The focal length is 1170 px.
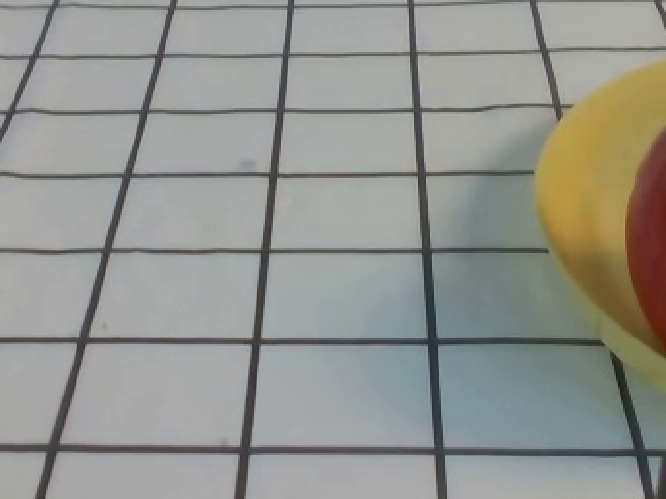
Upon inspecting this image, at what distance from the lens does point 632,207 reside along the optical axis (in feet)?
0.96

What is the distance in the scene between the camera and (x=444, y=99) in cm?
41.6

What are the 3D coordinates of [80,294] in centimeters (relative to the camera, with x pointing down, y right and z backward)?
(1.3, -7.4, -33.9)

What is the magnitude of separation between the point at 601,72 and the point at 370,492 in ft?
0.69

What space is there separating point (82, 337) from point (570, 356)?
0.13 m

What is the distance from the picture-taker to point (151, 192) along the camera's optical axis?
0.38 m

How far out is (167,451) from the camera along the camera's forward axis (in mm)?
290

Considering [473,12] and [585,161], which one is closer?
[585,161]

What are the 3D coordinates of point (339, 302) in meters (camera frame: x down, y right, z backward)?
(0.015, 0.002, -0.332)

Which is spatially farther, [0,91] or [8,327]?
[0,91]

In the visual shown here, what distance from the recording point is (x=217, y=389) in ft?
1.01

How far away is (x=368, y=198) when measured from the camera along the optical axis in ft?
1.22

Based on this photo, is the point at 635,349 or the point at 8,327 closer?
the point at 635,349

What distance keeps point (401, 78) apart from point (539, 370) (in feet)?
0.51

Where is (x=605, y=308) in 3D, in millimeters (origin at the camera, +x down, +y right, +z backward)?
(16, 73, -318)

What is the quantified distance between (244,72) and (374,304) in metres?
0.14

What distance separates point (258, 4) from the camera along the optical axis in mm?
478

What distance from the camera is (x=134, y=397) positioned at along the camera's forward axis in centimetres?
30.5

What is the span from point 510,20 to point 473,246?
0.470 ft

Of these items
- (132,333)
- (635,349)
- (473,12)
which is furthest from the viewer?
(473,12)

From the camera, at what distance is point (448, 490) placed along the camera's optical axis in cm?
27.8

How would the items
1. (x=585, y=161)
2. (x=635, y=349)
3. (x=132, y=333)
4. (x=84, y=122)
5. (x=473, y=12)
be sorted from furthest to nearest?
(x=473, y=12), (x=84, y=122), (x=585, y=161), (x=132, y=333), (x=635, y=349)
